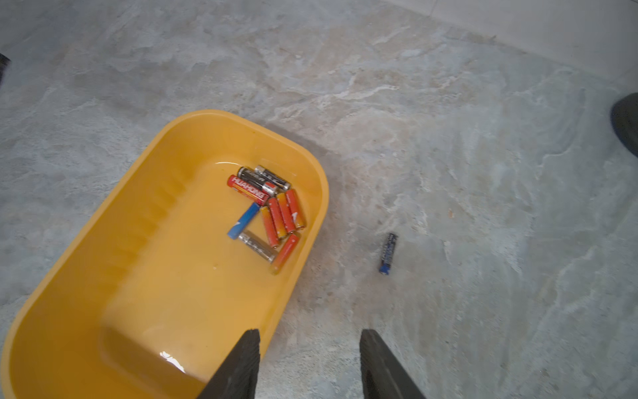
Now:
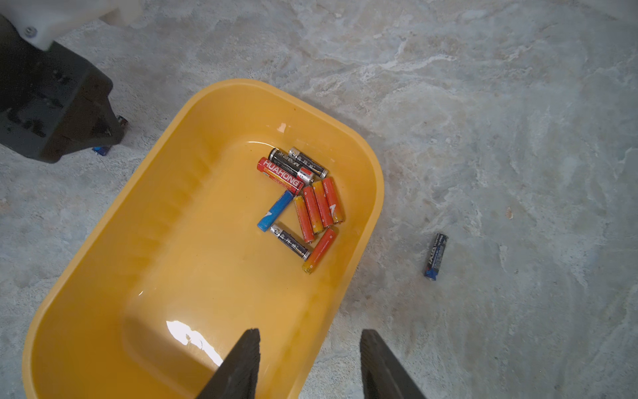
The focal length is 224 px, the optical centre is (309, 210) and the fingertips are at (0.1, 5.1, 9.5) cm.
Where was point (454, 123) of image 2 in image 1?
[399, 139]
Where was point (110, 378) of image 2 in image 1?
[84, 382]
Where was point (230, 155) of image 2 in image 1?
[202, 174]
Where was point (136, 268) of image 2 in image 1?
[114, 278]
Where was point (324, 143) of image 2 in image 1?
[285, 160]
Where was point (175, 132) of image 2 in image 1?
[150, 154]
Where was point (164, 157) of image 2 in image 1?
[140, 176]
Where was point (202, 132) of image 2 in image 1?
[176, 155]
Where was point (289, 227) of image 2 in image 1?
[256, 234]
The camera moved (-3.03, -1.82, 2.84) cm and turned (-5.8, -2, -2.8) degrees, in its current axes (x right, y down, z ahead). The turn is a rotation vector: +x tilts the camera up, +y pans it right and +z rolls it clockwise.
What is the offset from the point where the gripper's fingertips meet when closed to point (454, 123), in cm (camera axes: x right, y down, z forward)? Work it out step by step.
Match in image 1: (399, 139)
Lens distortion: small
Without the rotation = (399, 139) rotated by (5.8, 2, 2.8) degrees = (416, 117)
Shift in x = 416 - 454 = -38 px
Pixels from centre = 416 - 309 = 107 px
Depth = (focal length * move right - pixels from centre * move ahead) / shift = (224 * (-3.03) - 107 * 2.84) / (-38) = (-678.72 - 303.88) / (-38) = -982.6 / (-38) = 25.9 cm
Right of the camera ≈ 16.8 cm
Down from the camera ≈ -9.4 cm
Offset = (right, down, depth) - fingertips = (16.8, -9.4, 25.9) - (0.1, 5.1, 9.5) = (16.7, -14.5, 16.4) cm
If I closed now, would that point be between the fingertips? no
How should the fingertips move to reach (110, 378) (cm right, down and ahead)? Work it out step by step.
Match in image 1: (84, 382)
Lens distortion: small
Without the rotation = (84, 382) rotated by (5.8, 2, 2.8) degrees = (106, 334)
Shift in y = 334 - 378 = -44 px
Pixels from centre = 334 - 210 = 124 px
Depth = (focal length * move down - pixels from centre * move ahead) / shift = (224 * (-1.82) - 124 * 2.84) / (-44) = (-407.68 - 352.16) / (-44) = -759.84 / (-44) = 17.3 cm
Right of the camera ≈ -15.5 cm
Down from the camera ≈ 12.1 cm
Offset = (right, down, depth) - fingertips = (-15.5, 12.1, 17.3) - (0.1, 5.1, 9.5) = (-15.6, 7.0, 7.8) cm
If I closed now, would that point be between the fingertips? no
